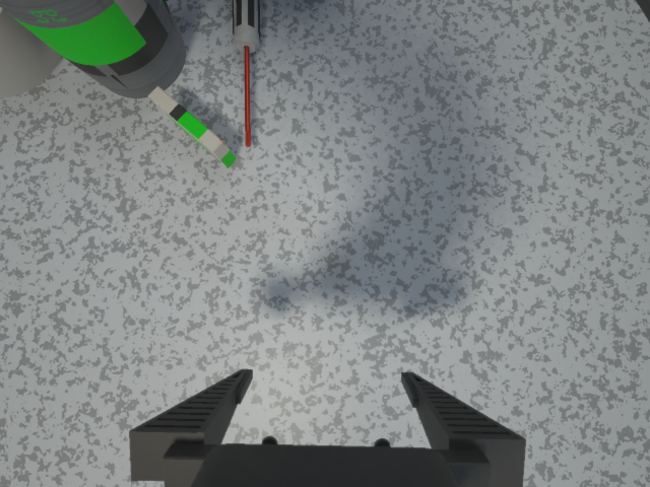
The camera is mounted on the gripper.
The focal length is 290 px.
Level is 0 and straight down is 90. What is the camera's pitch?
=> about 84 deg
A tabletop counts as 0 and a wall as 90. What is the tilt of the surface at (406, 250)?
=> about 0 deg
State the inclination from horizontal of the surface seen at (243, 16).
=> about 6 deg
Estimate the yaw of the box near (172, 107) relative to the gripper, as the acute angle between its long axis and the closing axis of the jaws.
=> about 40 deg
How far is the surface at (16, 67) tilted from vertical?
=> about 15 deg
